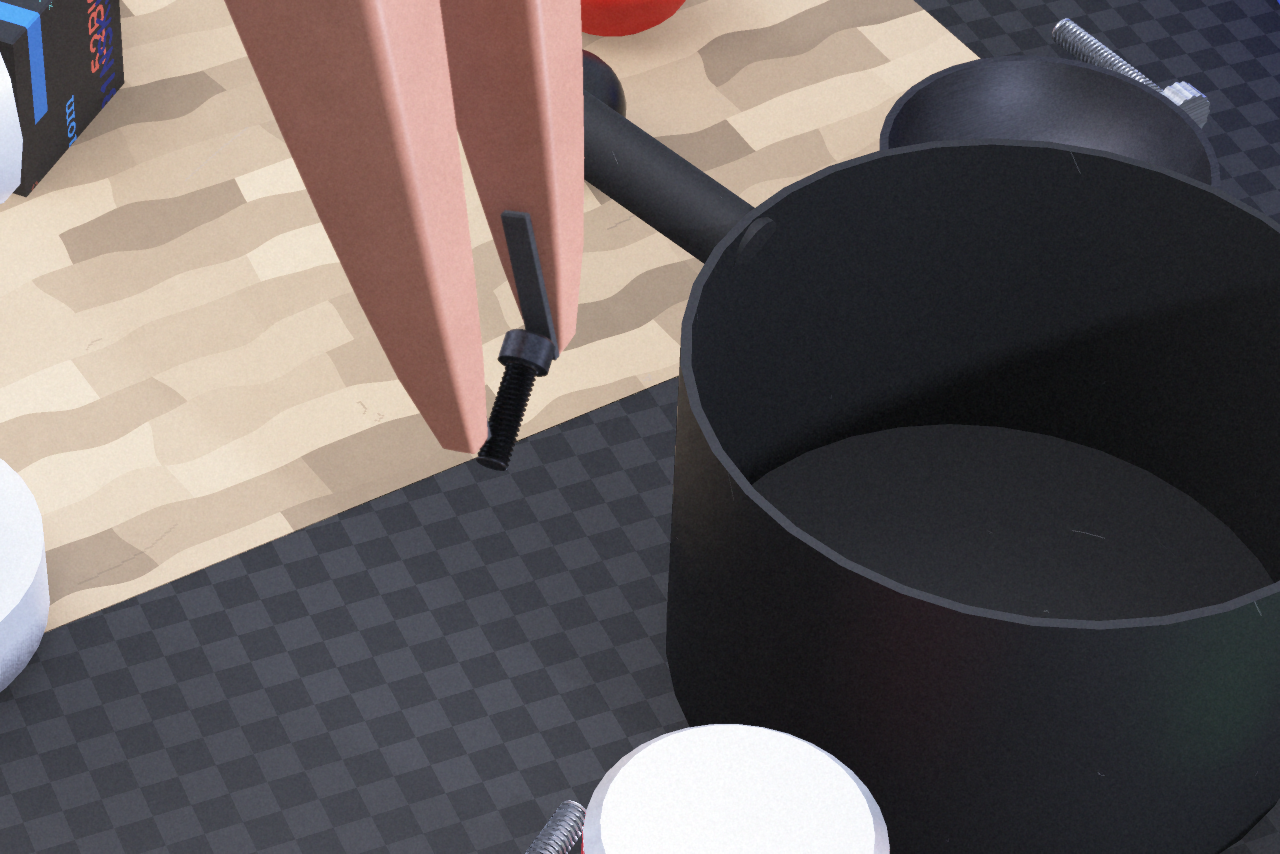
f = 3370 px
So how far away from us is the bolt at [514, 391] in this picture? approximately 59.2 centimetres
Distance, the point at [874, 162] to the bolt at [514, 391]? approximately 41.6 centimetres
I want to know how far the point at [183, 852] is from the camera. approximately 93.4 centimetres
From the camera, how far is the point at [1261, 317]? approximately 99.6 centimetres
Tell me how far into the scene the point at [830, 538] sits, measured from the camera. approximately 103.2 centimetres
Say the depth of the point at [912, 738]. approximately 89.7 centimetres
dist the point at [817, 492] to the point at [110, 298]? approximately 24.2 centimetres
